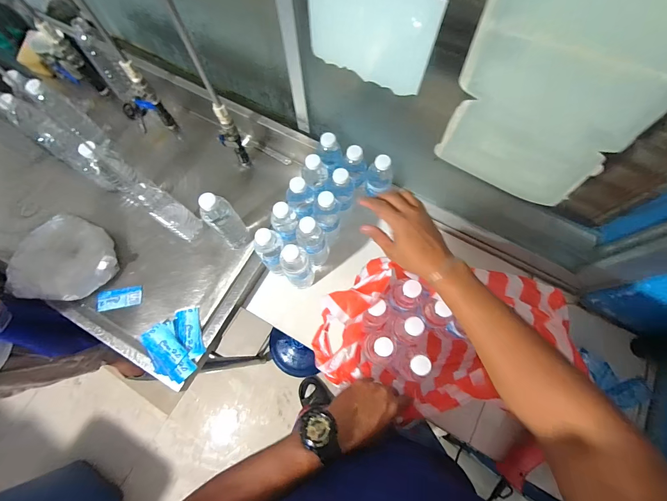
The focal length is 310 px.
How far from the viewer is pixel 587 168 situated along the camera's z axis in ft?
1.512

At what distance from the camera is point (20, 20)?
0.904 m

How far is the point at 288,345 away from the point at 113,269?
2.062ft

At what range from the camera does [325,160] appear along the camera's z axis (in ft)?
2.253

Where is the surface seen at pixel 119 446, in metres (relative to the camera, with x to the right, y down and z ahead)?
(-0.894, 0.820, 1.303)

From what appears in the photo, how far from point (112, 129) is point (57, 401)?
1.303 m

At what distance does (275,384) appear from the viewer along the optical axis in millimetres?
1443

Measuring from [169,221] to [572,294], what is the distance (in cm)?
92.9

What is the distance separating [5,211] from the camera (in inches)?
30.76

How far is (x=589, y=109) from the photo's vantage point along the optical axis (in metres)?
0.391

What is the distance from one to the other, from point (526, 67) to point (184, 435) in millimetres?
1672

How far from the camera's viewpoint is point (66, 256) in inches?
27.28

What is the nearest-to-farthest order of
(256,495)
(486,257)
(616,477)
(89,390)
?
(616,477), (256,495), (486,257), (89,390)

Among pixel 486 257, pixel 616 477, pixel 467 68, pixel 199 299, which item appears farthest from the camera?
pixel 486 257

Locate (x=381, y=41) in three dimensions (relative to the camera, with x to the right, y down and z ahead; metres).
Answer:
(0.073, -0.317, 0.473)

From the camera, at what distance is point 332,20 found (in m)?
0.478

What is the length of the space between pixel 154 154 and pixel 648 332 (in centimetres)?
129.3

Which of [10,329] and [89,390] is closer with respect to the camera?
[10,329]

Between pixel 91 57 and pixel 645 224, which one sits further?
pixel 91 57

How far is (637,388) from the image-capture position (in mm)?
659

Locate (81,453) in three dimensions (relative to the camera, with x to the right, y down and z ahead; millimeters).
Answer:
(-1046, 841, 1293)

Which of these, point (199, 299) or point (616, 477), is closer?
point (616, 477)

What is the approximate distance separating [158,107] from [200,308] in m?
0.496
